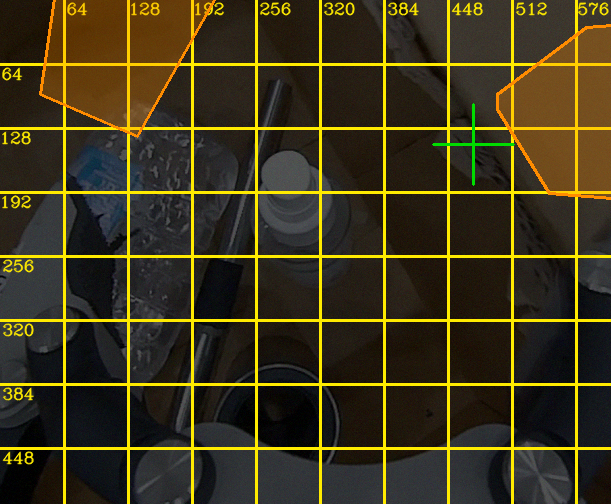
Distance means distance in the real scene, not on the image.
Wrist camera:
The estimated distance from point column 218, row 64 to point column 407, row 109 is 6.0 inches.
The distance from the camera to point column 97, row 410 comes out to 3.2 inches.
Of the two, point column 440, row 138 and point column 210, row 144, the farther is point column 210, row 144.
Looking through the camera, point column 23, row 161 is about 10.9 inches away.
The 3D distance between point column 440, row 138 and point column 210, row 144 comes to 5.6 inches.
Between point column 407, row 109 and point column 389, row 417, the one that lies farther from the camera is point column 389, row 417.
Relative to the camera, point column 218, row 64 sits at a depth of 11.2 inches.
